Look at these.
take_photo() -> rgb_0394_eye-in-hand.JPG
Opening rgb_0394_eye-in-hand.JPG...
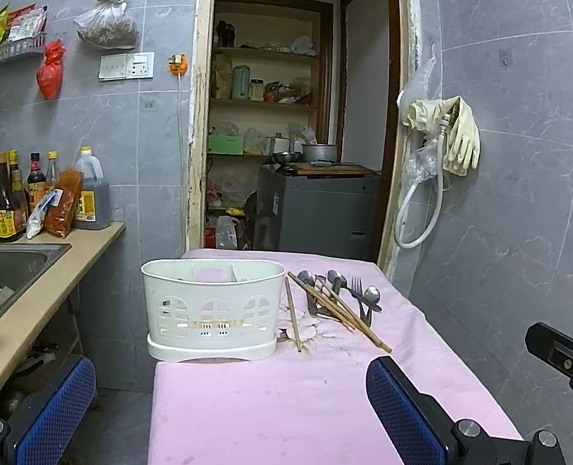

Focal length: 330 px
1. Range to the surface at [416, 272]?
1221mm
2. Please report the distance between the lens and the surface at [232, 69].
2095mm
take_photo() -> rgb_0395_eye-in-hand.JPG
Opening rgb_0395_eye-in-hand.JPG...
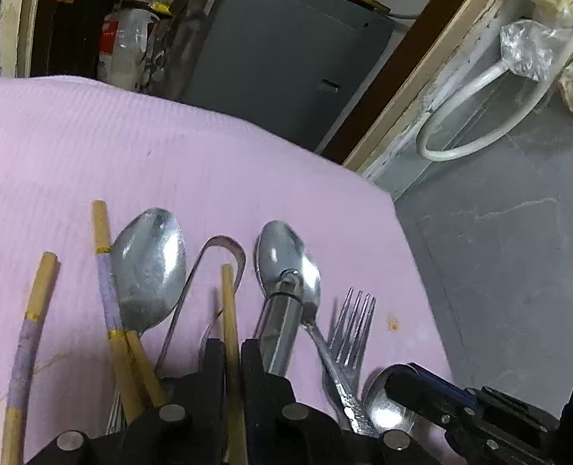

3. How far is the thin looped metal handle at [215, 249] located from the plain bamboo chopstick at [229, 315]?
41mm
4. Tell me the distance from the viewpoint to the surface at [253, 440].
68mm
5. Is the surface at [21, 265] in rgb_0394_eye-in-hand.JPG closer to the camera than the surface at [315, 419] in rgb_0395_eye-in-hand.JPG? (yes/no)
no
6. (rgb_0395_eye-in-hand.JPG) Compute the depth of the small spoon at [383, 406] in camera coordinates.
158mm
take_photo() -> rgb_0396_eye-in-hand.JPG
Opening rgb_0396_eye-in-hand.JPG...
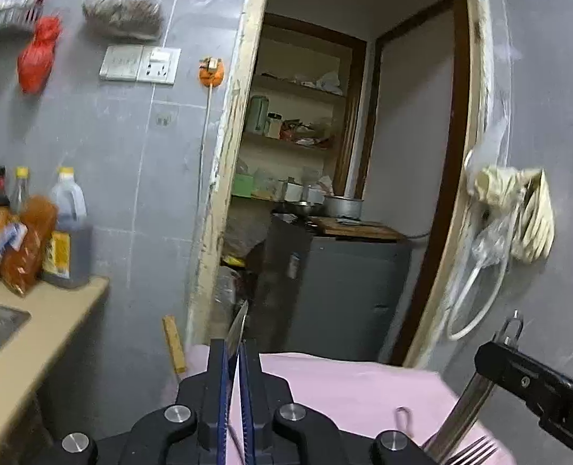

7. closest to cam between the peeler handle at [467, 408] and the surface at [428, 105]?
the peeler handle at [467, 408]
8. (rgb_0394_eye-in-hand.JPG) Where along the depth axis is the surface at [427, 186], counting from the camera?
1127mm
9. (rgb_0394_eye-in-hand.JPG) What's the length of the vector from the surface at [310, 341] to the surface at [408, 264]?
844mm
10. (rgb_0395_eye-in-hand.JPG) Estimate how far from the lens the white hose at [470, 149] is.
545mm
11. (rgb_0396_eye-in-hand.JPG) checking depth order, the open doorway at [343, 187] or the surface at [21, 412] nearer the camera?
the surface at [21, 412]
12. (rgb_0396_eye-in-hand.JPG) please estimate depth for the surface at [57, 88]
566mm
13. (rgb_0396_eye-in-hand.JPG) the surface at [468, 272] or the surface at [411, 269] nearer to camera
the surface at [468, 272]
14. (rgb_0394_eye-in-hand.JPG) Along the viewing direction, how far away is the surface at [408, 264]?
1221mm
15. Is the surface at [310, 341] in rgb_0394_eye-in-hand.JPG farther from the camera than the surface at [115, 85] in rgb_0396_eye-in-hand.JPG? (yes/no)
no
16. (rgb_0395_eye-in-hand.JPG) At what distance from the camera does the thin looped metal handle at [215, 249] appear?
168mm
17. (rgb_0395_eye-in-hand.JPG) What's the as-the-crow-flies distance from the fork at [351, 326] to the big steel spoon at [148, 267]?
121mm
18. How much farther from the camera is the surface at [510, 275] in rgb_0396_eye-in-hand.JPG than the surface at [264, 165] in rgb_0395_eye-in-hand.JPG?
583mm
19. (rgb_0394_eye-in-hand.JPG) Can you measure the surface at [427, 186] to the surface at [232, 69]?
1627mm
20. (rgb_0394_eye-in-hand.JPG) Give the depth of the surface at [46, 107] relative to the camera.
796mm
